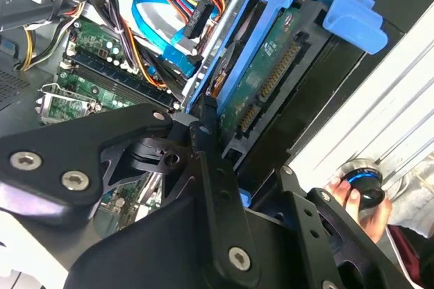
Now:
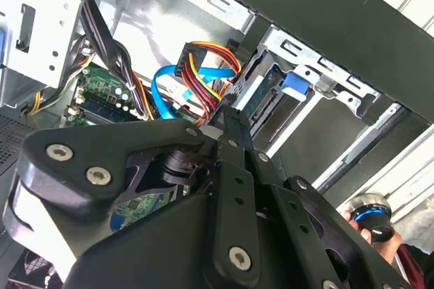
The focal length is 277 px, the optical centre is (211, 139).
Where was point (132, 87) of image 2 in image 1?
[120, 31]
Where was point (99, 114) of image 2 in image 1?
[91, 66]
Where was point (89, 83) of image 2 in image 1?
[80, 37]
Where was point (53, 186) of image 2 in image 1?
moved
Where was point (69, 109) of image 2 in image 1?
[61, 64]
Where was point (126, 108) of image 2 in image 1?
[116, 62]
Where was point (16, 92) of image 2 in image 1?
[2, 17]
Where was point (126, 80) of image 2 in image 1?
[114, 25]
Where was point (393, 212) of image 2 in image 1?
[384, 179]
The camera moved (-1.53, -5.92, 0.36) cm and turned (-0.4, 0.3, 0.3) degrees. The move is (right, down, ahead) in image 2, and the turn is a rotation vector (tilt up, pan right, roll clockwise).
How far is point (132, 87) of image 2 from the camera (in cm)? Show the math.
Same point in image 1: (120, 31)
Lens distortion: small
With the camera's turn undone = (120, 31) rotated by (0.4, -0.3, -0.3) degrees = (118, 29)
Shift in y = 29 - 87 = -58 px
Pixels from centre = 29 - 139 = -110 px
Depth = (focal length * move down - pixels from centre * move ahead) / shift = (277 * (-5.92) - (-110) * 0.36) / (-58) = (-1639.84 - (-39.6)) / (-58) = -1600.24 / (-58) = 27.6 cm
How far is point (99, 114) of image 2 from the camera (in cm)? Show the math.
Same point in image 1: (91, 66)
Lens distortion: small
With the camera's turn undone = (91, 66) rotated by (0.4, -0.3, -0.3) degrees = (89, 64)
Shift in y = 64 - 114 = -50 px
Pixels from centre = 64 - 139 = -75 px
Depth = (focal length * move down - pixels from centre * move ahead) / shift = (277 * (-5.92) - (-75) * 0.36) / (-50) = (-1639.84 - (-27)) / (-50) = -1612.84 / (-50) = 32.3 cm
